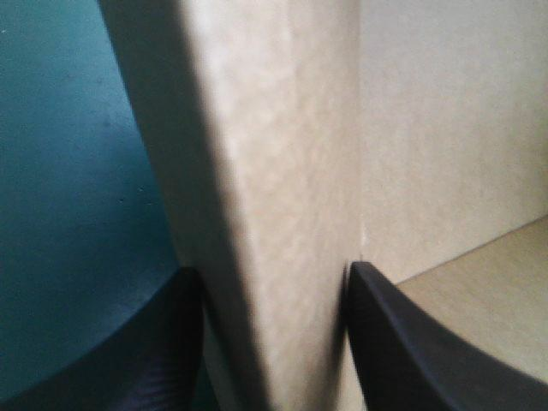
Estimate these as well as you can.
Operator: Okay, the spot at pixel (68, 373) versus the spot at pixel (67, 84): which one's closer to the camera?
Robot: spot at pixel (68, 373)
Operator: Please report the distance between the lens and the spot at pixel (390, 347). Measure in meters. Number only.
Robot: 0.083
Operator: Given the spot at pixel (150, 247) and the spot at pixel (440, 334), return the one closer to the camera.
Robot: spot at pixel (440, 334)
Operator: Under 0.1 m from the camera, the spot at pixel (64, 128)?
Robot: No.
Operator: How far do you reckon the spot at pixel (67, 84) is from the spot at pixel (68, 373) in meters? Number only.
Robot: 0.225
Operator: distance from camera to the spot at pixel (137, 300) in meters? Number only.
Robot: 0.266
